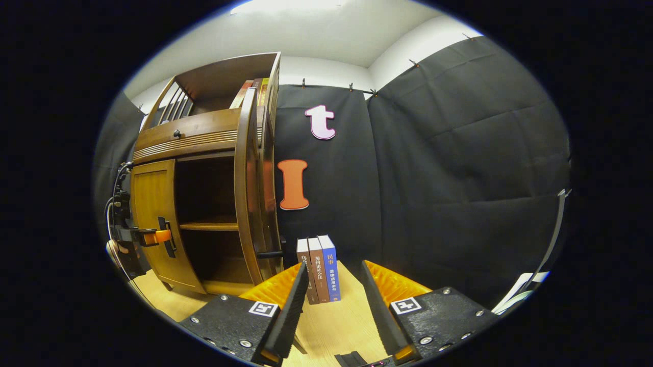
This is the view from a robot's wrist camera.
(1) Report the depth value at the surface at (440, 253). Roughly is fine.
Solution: ~0.59 m.
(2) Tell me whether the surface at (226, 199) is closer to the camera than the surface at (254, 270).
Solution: No.
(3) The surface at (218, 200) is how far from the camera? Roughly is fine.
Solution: ~0.70 m.
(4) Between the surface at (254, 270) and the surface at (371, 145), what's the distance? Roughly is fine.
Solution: ~1.12 m.
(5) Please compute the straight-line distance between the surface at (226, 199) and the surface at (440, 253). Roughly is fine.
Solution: ~1.11 m.
